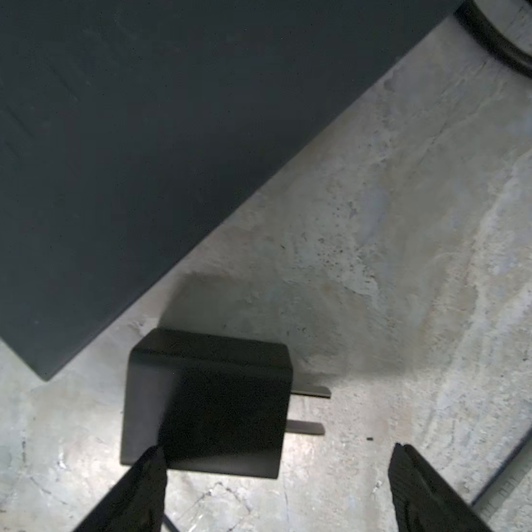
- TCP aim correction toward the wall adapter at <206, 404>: 2.1 cm left and 1.0 cm up
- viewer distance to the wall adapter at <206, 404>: 9.9 cm
